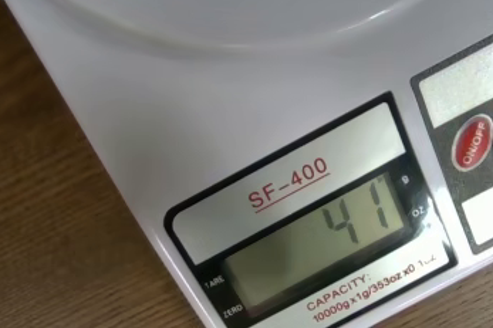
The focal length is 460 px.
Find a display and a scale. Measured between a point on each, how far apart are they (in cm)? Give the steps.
Display: pixel (360, 217), depth ≈ 12.8 cm
Scale: pixel (357, 121), depth ≈ 12.0 cm
Difference in the image plane ≈ 2.5 cm
Depth difference = 12.8 - 12.0 = 0.8 cm
Straight-line distance = √(difference in the image plane² + depth difference²) = √(2.5² + 0.8²) = 2.6 cm
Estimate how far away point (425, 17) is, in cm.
11.4
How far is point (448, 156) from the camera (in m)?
0.126
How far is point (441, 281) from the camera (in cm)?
13.7
